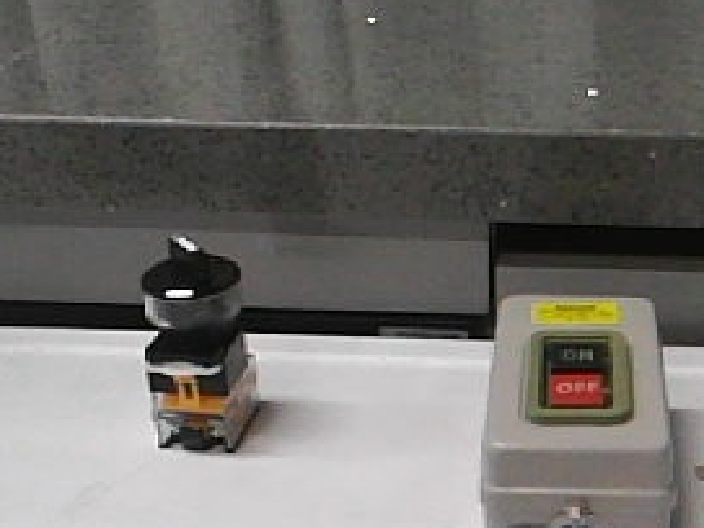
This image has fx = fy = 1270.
Am I right that the point at (x=635, y=480) is closer to the camera than the point at (x=640, y=99), or not?
A) No
B) Yes
Answer: B
depth from camera for the point at (x=275, y=247)
A) 54 cm
B) 31 cm
Answer: A
Camera-to-point at (x=273, y=66) range?
A) 58 cm
B) 113 cm
C) 219 cm
Answer: A
From this vantage point, how far off is the point at (x=412, y=506)?
A) 43 cm
B) 28 cm
Answer: A
Is the point at (x=112, y=239) nearer than 80 cm to the camera or not?
A) No
B) Yes
Answer: B
Depth to the point at (x=42, y=135), please.
A) 52 cm
B) 80 cm
C) 193 cm
D) 124 cm
Answer: A
